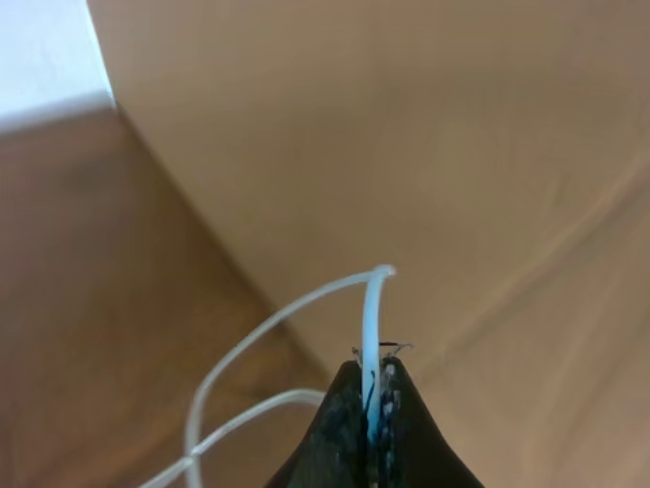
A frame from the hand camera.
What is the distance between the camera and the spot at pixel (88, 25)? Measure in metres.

It's roughly 0.407 metres from the lens.

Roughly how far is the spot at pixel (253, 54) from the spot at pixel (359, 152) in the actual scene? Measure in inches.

Looks like 3.2 inches.

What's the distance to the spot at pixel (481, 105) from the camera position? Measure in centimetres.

That's 13.2 centimetres.

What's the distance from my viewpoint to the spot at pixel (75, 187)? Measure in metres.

Around 0.406 metres.

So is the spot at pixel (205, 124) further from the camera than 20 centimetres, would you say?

Yes.

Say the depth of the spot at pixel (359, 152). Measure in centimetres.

Estimated at 19.1 centimetres.

